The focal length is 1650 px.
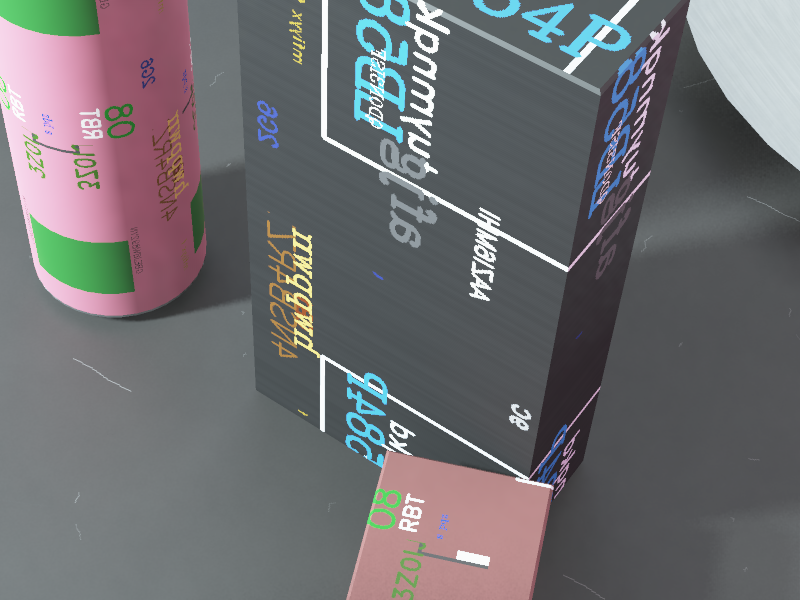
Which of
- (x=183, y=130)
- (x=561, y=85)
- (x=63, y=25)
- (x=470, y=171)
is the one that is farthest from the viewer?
(x=183, y=130)

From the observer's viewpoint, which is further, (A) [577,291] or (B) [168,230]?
(B) [168,230]

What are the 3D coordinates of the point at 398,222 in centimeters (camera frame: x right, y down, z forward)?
(0.0, -1.8, 38.7)

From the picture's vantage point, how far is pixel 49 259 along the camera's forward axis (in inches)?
19.08

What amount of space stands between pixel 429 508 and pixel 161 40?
13.8cm

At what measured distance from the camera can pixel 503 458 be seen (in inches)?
16.85

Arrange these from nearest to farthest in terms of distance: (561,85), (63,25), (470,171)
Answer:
(561,85) → (470,171) → (63,25)

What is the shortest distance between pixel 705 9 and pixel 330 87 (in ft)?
0.810

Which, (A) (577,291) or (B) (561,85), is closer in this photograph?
(B) (561,85)

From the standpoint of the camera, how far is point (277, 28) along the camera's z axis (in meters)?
0.367

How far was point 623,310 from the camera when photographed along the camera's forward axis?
511 mm

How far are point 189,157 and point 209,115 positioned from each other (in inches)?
3.60

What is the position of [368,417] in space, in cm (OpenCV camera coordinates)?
(-0.9, 3.2, 45.6)

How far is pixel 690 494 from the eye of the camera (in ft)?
1.543

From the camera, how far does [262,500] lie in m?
0.463

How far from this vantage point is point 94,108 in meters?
0.428

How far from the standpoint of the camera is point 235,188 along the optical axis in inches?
21.12

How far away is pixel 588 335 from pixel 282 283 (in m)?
0.084

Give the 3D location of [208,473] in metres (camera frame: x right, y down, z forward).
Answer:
(-0.054, 0.049, 0.468)

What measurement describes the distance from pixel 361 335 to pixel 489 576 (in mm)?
71

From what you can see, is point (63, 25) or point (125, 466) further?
point (125, 466)

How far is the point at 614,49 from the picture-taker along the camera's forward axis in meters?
0.327

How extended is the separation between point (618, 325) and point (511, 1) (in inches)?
7.53
